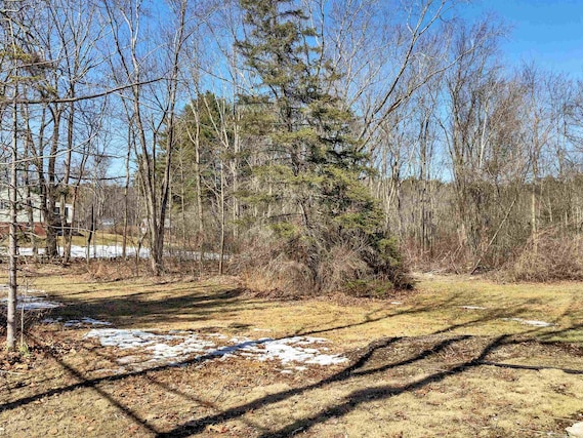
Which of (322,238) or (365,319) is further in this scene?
(322,238)

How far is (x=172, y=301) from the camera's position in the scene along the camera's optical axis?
10691mm

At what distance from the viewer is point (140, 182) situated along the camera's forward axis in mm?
17804

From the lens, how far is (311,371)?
495 centimetres

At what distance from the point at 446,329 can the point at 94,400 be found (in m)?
5.52

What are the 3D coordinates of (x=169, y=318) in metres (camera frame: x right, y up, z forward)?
(-2.38, -1.94, 8.37)

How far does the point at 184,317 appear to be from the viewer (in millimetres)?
8558

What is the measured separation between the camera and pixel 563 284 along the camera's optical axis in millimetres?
12499

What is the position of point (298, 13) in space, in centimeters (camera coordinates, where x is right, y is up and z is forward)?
(21, 589, 1233)

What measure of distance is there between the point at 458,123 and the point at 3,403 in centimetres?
1767

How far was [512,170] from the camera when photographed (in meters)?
16.2

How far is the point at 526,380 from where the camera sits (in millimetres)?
4271

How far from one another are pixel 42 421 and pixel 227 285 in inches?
376

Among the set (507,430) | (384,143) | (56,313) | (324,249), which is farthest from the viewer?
(384,143)

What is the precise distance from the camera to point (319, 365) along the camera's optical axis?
17.0 feet

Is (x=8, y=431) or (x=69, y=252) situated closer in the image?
(x=8, y=431)

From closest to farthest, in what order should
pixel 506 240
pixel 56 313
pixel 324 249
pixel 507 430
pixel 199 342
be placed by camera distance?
1. pixel 507 430
2. pixel 199 342
3. pixel 56 313
4. pixel 324 249
5. pixel 506 240

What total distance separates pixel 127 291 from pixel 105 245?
17.8 m

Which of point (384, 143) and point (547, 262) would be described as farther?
point (384, 143)

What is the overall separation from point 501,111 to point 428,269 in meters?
7.88

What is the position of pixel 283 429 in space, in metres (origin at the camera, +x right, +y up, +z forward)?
(-0.07, -1.67, 3.42)

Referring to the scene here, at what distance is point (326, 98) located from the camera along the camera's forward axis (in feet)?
38.8

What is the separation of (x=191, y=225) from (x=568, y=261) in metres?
17.0
